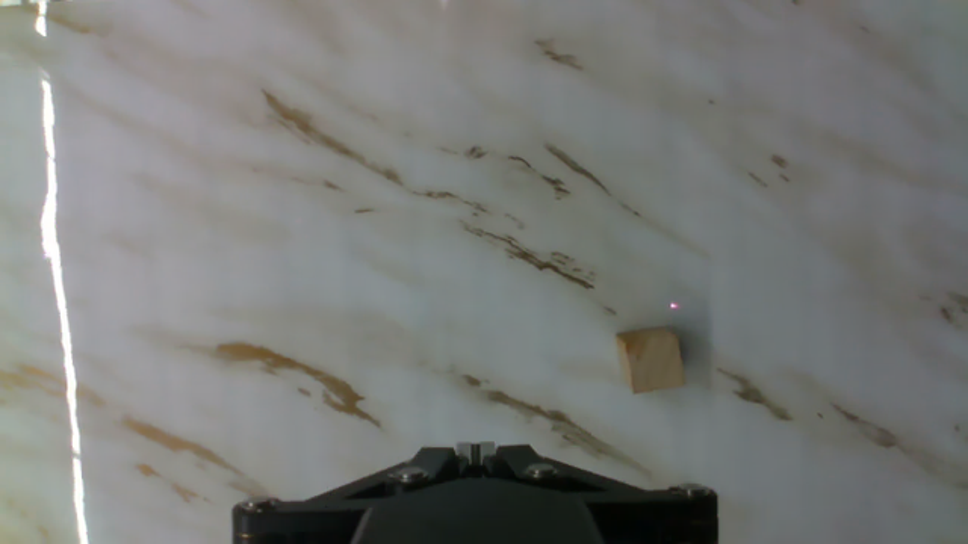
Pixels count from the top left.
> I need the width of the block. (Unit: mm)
~35 millimetres
